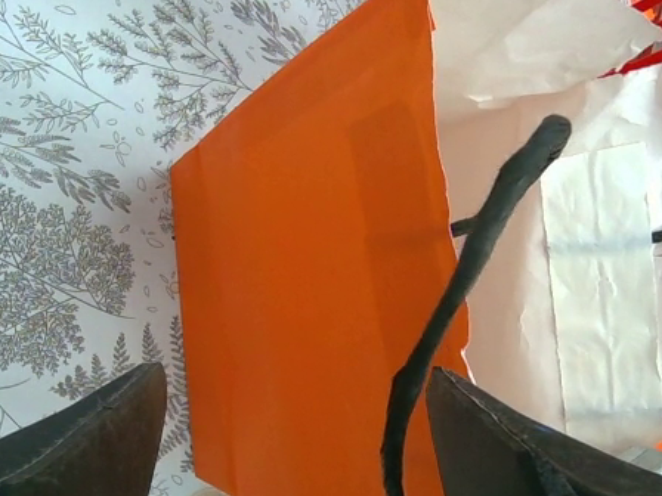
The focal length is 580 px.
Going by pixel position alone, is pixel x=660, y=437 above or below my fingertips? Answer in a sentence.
Pixel x=660, y=437 appears below the fingertips in the 2D image.
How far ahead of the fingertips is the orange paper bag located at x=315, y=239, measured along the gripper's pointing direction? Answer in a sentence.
Depth-wise, along the approach, the orange paper bag located at x=315, y=239 lies in front of the fingers by 94 mm.
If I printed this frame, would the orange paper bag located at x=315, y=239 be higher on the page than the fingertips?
Yes.
